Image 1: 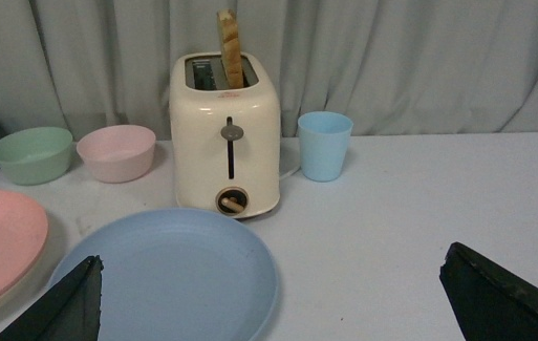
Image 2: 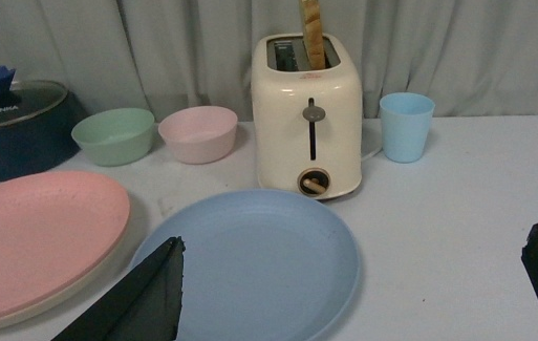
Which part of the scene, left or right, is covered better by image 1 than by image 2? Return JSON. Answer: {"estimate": "right"}
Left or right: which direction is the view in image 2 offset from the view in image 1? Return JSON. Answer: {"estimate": "left"}
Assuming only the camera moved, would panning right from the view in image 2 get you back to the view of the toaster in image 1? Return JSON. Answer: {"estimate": "yes"}
